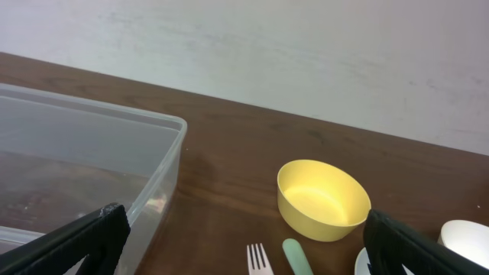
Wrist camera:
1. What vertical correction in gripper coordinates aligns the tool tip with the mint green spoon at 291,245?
down 0.16 meters
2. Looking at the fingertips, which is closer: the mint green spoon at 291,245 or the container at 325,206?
the mint green spoon
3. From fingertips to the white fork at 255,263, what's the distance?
0.20 meters
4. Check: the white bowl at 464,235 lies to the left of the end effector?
no
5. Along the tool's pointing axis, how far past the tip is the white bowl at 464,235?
0.15 meters
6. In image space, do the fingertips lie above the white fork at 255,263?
yes
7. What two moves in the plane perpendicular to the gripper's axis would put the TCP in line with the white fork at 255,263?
right 0.01 meters, down 0.16 meters
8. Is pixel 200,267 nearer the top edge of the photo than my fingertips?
no
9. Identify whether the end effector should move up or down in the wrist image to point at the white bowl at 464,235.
down
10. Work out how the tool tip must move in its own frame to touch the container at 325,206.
right 0.12 meters, down 0.17 meters, forward 0.21 meters
